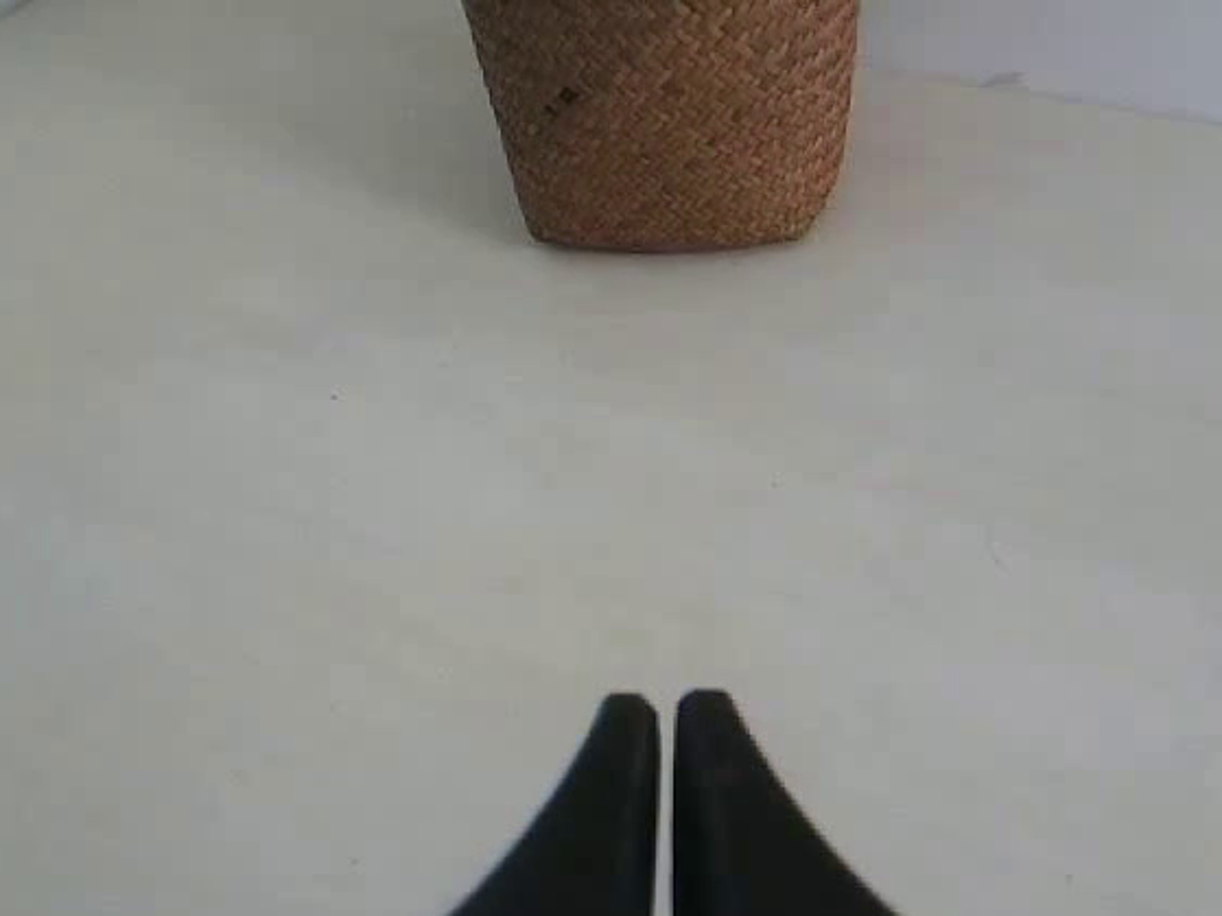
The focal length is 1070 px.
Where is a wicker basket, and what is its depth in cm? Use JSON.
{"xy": [672, 125], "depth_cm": 52.6}
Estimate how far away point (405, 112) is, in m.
0.73
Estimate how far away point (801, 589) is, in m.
0.45
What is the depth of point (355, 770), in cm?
40.8
